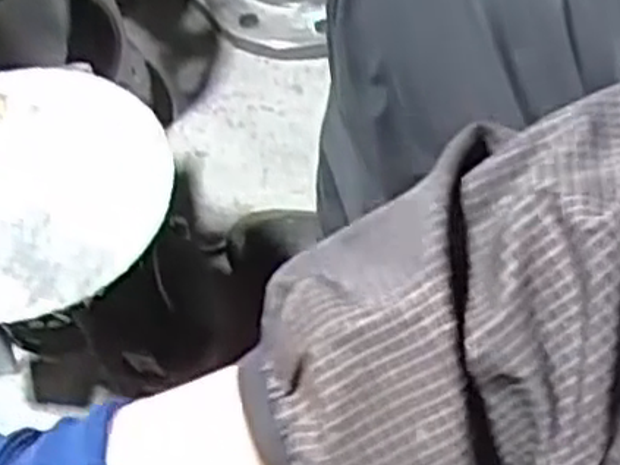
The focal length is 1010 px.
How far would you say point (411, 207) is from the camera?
266mm

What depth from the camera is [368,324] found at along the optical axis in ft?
0.816

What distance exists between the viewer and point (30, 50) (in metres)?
0.855

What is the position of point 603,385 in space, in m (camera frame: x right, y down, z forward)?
(0.072, 0.037, 0.245)

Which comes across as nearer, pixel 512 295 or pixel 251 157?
pixel 512 295

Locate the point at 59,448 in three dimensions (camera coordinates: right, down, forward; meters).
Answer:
(-0.072, 0.062, 0.288)

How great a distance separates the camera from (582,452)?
0.821 ft

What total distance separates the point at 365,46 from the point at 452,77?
3.9 cm

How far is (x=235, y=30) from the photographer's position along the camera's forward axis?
93.3cm

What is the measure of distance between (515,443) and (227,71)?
69.0 centimetres

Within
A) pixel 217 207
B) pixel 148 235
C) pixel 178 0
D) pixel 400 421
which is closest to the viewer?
pixel 400 421

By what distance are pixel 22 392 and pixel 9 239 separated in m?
0.243

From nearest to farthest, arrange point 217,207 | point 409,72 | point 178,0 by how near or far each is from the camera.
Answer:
point 409,72 < point 217,207 < point 178,0

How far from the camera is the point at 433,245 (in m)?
0.254

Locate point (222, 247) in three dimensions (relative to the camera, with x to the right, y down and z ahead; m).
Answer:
(-0.067, 0.011, 0.774)

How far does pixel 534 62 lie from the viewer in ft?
1.013

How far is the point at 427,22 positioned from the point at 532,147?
0.068m

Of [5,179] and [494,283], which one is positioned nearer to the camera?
[494,283]

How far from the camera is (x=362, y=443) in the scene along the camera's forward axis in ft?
0.822

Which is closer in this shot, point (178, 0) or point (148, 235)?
point (148, 235)

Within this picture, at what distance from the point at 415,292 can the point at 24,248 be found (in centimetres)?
32.9

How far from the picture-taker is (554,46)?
0.308m

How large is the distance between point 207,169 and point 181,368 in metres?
0.247
